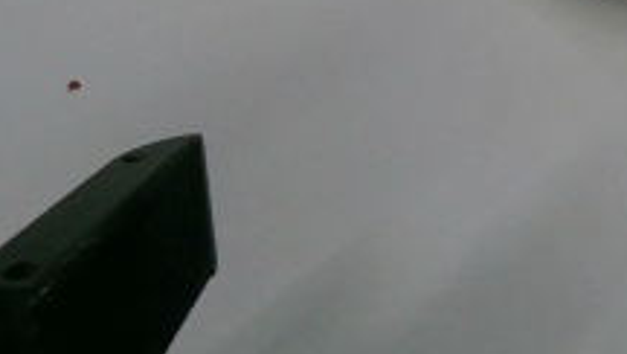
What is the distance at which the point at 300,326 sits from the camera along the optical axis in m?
0.13

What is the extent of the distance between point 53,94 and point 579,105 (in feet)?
0.42

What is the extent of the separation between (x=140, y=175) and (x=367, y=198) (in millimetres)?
67

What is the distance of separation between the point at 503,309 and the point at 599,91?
6.3 cm

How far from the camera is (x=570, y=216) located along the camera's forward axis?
13.3 cm

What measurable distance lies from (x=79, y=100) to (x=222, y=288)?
0.205ft

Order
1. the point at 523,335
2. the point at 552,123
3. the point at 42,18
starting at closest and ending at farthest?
1. the point at 523,335
2. the point at 552,123
3. the point at 42,18

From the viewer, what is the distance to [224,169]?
0.487ft

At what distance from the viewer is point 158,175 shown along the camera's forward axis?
0.08m

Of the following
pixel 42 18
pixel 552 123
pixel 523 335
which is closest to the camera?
pixel 523 335

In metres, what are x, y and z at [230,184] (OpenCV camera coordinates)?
(-0.018, 0.001, 0.146)

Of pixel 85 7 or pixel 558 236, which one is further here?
pixel 85 7

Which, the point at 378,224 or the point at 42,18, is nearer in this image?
the point at 378,224

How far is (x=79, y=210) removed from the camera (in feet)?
0.25

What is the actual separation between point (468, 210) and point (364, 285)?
1.11 inches

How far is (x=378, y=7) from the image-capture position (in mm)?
170

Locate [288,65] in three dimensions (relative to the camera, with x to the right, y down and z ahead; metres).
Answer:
(-0.006, -0.028, 0.162)

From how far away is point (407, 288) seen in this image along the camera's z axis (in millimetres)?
129

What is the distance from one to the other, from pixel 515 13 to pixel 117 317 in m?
0.13

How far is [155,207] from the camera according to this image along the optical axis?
82 mm

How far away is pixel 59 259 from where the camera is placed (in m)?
0.07

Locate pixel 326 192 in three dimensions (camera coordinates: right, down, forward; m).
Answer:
(0.003, 0.003, 0.143)

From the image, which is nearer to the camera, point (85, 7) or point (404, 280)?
point (404, 280)
